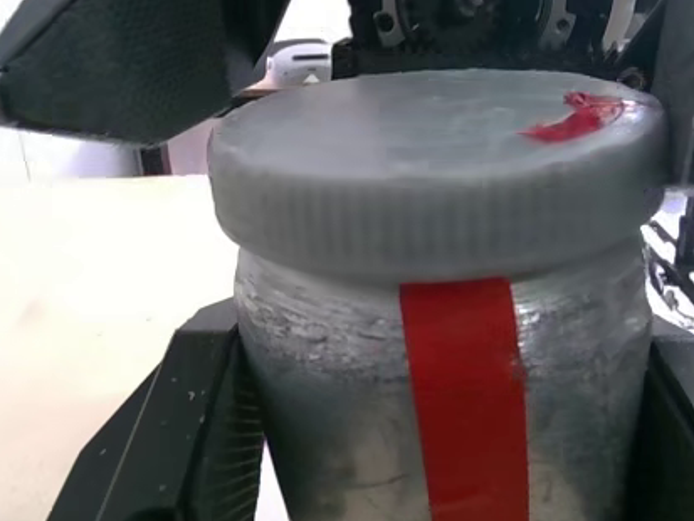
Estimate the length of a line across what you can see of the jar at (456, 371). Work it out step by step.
Actual size ≈ 4.1 cm
Edges: (252, 371), (642, 371)
Size in the image = 642 - 252 = 390 px
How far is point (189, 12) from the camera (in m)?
0.099
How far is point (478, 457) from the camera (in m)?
0.063
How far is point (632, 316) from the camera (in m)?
0.066
